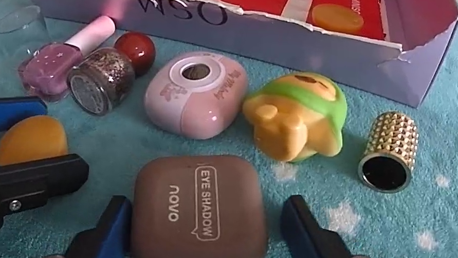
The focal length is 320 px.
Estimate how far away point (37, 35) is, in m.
0.197
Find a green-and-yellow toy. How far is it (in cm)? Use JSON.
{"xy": [297, 116], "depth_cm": 11.8}
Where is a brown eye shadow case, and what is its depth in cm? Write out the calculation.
Pixel: (198, 220)
Opposite edges: (132, 219), (264, 215)
Size in pixels = √((264 − 132)² + (219 − 215)²) = 132 px
True size ≈ 4.6 cm
Distance from the camera = focal length × true size / size in pixels = 320 × 4.6 / 132 = 11.2 cm
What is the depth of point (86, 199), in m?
0.128
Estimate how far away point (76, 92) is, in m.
0.158
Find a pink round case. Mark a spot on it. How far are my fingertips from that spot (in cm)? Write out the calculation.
Where the fingertips would meet: at (208, 208), depth ≈ 12.9 cm
Pink round case: at (195, 95), depth ≈ 13.8 cm
Forward = object depth − fingertip depth = 13.8 − 12.9 = 0.9 cm
Right of the fingertips ≈ -0.6 cm
Down from the fingertips ≈ -4.8 cm
Total distance = √(forward² + right² + down²) = √(0.9² + (-0.6)² + (-4.8)²) = 4.9 cm
